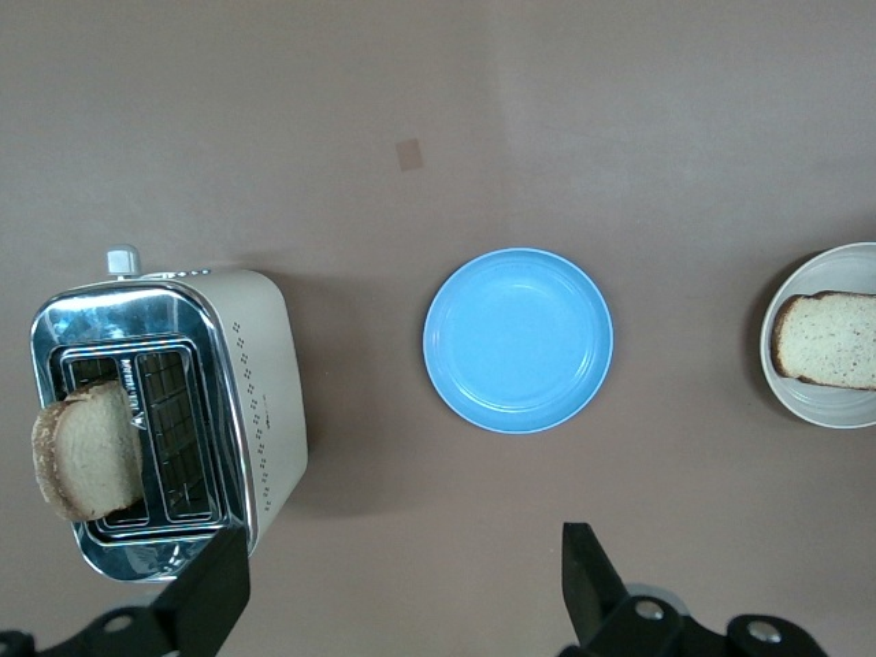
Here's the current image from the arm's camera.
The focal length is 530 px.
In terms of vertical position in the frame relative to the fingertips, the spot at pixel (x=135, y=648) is further down.
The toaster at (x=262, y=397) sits 0.33 meters from the gripper's fingertips.
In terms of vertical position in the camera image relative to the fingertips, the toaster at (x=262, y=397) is further up.
